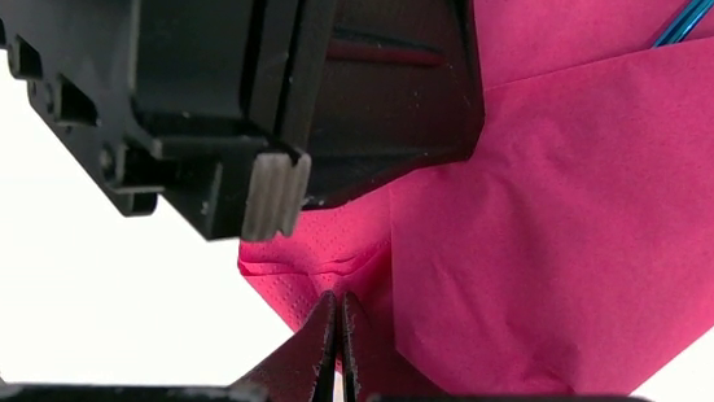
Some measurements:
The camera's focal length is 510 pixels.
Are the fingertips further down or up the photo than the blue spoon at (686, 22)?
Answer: down
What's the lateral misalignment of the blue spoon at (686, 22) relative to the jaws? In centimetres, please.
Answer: right 8.4
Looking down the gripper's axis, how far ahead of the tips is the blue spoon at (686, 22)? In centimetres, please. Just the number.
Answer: 3.7
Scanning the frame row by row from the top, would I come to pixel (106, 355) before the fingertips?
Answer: no
